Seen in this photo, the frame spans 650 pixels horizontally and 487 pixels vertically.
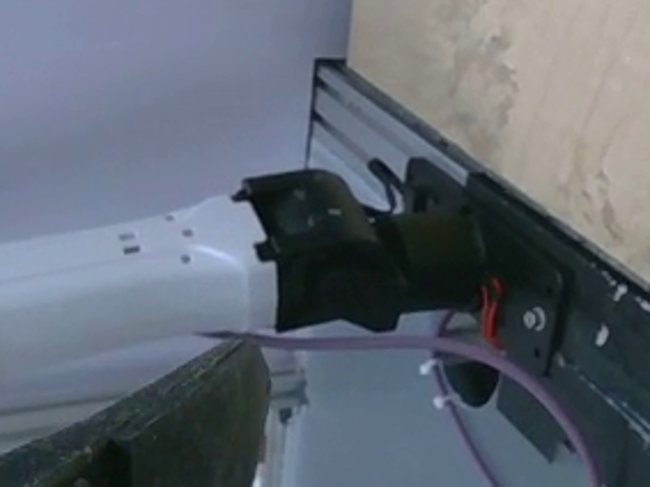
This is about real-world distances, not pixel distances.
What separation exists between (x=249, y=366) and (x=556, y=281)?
421mm

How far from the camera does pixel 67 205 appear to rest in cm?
83.6

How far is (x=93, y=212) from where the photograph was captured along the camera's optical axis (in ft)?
2.772

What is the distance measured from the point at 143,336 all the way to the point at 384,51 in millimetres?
320

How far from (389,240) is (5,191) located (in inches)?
13.80

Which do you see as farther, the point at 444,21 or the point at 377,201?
the point at 377,201

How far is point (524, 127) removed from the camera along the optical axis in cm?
58.6

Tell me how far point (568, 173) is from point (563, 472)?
0.567 ft

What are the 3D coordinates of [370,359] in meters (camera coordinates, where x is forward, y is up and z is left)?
(0.804, -0.092, -0.039)

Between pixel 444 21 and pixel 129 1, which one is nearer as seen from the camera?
pixel 444 21

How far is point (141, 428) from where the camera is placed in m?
0.113

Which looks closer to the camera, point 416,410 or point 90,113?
point 416,410

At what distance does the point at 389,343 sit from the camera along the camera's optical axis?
0.649 metres

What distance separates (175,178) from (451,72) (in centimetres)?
28.3

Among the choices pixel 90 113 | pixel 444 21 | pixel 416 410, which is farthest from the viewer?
pixel 90 113

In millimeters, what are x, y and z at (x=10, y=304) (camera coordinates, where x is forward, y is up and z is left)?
(514, -29, 143)

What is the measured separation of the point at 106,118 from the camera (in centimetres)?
81.5

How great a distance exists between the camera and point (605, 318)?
1.695ft

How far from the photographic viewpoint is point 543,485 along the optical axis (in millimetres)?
584

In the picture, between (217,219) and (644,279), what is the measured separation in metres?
0.229

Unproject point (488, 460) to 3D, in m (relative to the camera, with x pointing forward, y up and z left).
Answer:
(0.642, -0.142, -0.106)

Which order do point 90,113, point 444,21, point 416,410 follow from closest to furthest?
point 444,21
point 416,410
point 90,113

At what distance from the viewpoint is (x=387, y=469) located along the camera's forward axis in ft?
2.609
